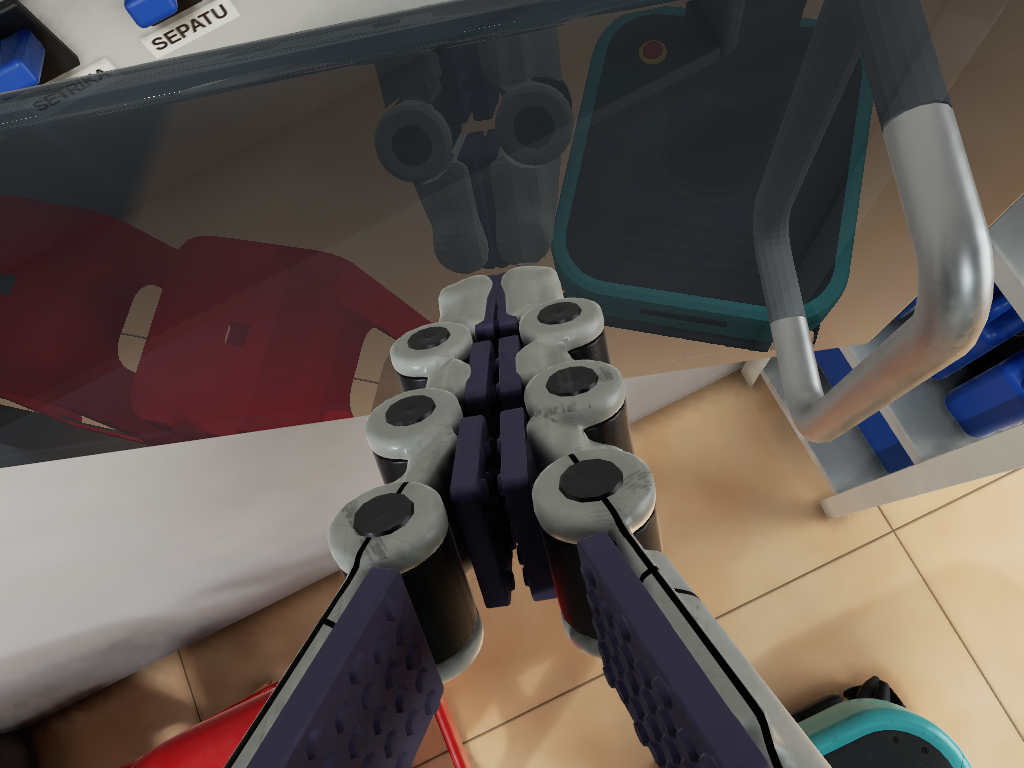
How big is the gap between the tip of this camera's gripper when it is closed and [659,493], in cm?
126.0

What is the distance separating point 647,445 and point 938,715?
2.062 ft

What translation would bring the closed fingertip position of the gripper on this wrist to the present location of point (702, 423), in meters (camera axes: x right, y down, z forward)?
(0.348, 0.077, 1.234)

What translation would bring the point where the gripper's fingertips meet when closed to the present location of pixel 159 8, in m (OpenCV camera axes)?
(-0.092, -0.093, 0.050)

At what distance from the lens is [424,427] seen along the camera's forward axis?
4.34 inches

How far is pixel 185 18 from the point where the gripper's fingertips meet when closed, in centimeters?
16.8

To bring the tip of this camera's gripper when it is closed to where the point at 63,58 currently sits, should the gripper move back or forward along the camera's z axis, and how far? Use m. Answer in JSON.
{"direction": "forward", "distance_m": 0.075}

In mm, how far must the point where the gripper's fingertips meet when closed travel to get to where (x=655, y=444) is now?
1270

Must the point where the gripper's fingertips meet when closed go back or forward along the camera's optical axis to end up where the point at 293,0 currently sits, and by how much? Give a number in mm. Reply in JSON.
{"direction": "forward", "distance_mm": 96}

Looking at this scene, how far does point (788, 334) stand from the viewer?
0.211m

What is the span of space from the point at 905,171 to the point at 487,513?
0.271 feet

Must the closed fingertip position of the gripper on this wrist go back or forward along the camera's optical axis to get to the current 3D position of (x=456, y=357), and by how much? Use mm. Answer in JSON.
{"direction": "back", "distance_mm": 19}

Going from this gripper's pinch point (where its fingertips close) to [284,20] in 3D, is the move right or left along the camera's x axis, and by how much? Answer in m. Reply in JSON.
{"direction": "left", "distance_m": 0.074}

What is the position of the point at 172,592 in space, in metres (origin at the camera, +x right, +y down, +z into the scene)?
(-0.448, 0.275, 1.002)

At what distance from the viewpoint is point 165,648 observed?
1.342 meters

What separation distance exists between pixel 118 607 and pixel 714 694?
1.050 metres

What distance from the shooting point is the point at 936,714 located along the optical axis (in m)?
1.218

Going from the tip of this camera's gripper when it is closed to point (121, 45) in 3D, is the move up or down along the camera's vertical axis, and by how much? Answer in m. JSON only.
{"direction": "up", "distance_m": 0.098}

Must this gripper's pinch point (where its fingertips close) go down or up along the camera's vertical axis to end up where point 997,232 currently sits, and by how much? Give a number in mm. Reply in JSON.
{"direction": "up", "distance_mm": 109}

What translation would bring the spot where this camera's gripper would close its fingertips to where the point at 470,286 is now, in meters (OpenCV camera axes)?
(-0.007, -0.014, 0.002)
